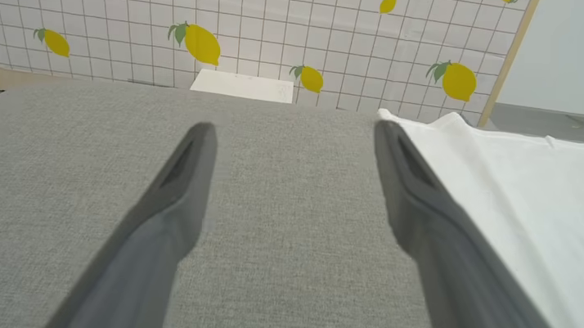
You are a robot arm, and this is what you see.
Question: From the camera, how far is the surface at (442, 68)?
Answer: About 89.4 cm

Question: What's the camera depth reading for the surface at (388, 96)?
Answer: About 94.2 cm

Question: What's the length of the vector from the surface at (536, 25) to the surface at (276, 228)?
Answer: About 103.3 cm

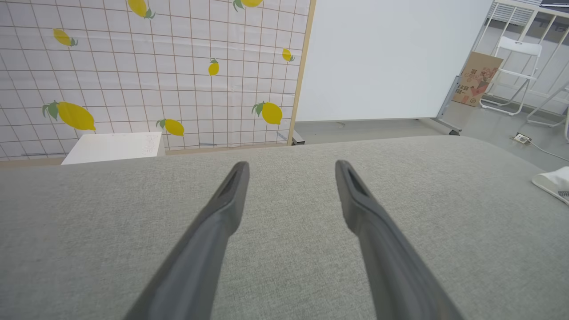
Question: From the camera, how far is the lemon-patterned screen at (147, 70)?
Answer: About 61.0 cm

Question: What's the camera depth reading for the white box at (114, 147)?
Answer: About 61.6 cm

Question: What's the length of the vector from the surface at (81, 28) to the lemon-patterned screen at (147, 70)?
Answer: About 16.6 cm

